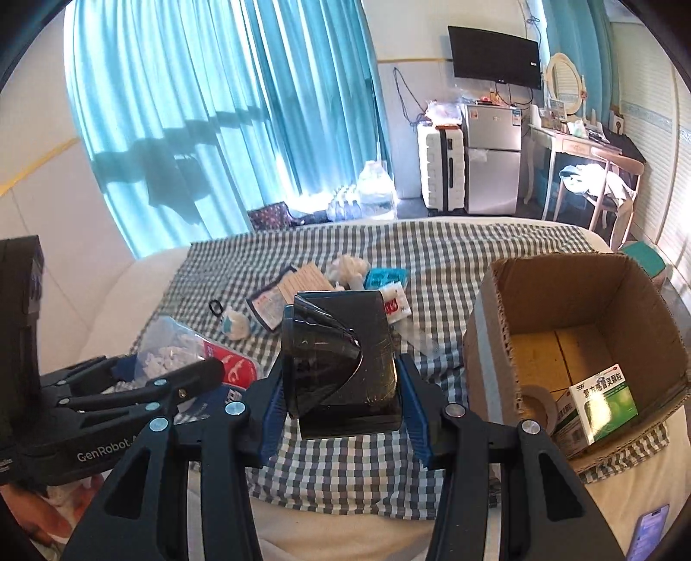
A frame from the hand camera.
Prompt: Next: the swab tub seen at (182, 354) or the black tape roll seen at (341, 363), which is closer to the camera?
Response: The black tape roll

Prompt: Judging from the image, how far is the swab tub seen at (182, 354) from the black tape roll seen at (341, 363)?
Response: ~10.1 cm

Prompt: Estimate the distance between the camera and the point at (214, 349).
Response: ~15.0 cm

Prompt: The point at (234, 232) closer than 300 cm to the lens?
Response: Yes

